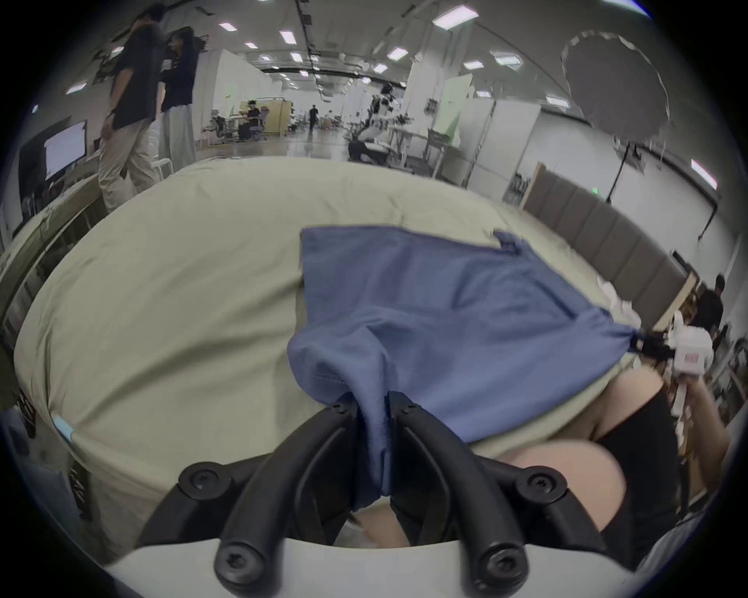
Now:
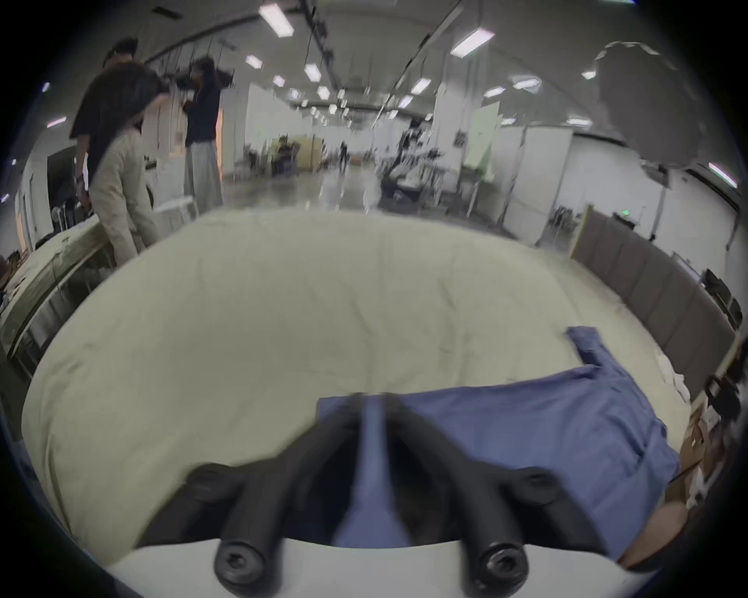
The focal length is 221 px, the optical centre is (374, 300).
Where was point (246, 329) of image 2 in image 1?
[251, 208]
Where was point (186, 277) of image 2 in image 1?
[193, 194]
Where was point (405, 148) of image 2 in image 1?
[375, 112]
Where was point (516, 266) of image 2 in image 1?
[458, 199]
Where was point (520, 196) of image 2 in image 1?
[484, 163]
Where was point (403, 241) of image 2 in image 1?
[363, 175]
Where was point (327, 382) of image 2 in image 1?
[308, 224]
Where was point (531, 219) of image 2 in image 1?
[493, 184]
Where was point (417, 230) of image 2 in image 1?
[376, 171]
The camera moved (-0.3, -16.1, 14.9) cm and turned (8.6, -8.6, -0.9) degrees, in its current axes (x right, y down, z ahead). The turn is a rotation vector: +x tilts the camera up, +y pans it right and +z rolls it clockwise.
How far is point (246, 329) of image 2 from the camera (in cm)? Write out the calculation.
In image 1: (251, 208)
Lens distortion: too large to triangulate
Depth by eye ≈ 26.7 cm
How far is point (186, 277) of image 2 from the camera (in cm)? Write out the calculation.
In image 1: (193, 194)
Lens distortion: too large to triangulate
Depth by eye ≈ 34.4 cm
